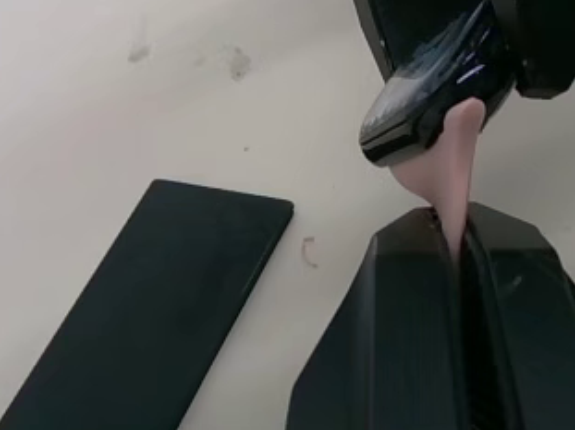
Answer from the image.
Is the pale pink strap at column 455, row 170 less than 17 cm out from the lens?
Yep
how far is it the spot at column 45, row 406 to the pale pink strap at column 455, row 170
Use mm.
Approx. 158 mm
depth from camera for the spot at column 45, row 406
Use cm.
Approx. 20.7 cm
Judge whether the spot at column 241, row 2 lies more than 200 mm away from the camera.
Yep
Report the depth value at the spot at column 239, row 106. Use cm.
Approx. 25.7 cm
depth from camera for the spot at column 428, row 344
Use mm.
Approx. 66 mm
